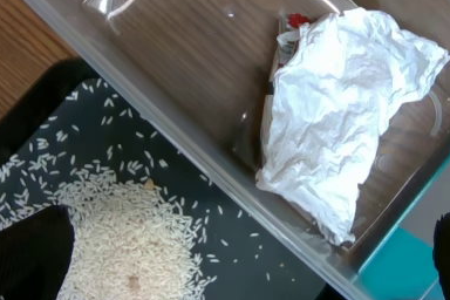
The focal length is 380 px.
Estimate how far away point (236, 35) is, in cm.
30.6
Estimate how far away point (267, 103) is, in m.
0.252
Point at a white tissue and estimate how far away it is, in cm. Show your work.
Location: (362, 68)
Edge pixels: (273, 83), (379, 138)
Size in the image = √((379 − 273)² + (138 − 83)²) = 119 px
Actual size ≈ 8.0 cm
Depth = focal length × actual size / size in the image = 380 × 8.0 / 119 = 25.5 cm
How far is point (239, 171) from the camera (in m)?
0.258
